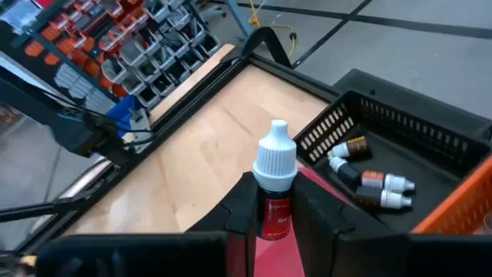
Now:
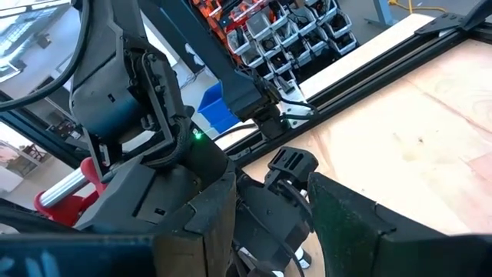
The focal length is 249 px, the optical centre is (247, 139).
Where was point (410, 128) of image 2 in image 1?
[212, 136]
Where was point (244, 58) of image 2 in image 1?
[125, 86]
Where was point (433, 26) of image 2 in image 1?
[229, 56]
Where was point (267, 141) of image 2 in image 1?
[119, 169]
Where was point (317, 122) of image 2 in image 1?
[159, 143]
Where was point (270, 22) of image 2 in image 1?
[144, 48]
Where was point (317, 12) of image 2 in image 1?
[187, 36]
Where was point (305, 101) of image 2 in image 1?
[149, 127]
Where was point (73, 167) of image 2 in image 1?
out of view
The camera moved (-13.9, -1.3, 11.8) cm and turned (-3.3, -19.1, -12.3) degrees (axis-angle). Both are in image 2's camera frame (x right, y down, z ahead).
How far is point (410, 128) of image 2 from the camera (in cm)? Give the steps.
In image 1: (212, 136)
Lens distortion: small
With the camera's turn undone = (212, 136) rotated by (3.3, 19.1, 12.3) degrees = (298, 123)
Disparity in x = 298 - 410 = -112 px
Pixels from centre = 298 - 247 = 51 px
Depth = (focal length * move right - pixels from centre * move ahead) / disparity = (249 * (-13.9) - 51 * 11.8) / (-112) = (-3461.1 - 601.8) / (-112) = -4062.9 / (-112) = 36.3 cm
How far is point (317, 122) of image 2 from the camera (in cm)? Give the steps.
In image 1: (159, 143)
Lens distortion: small
With the camera's turn undone = (159, 143) rotated by (3.3, 19.1, 12.3) degrees = (247, 120)
Disparity in x = 247 - 317 = -70 px
Pixels from centre = 247 - 247 = 0 px
Depth = (focal length * move right - pixels from centre * move ahead) / disparity = (249 * (-13.9) - 0 * 11.8) / (-70) = (-3461.1 - 0) / (-70) = -3461.1 / (-70) = 49.4 cm
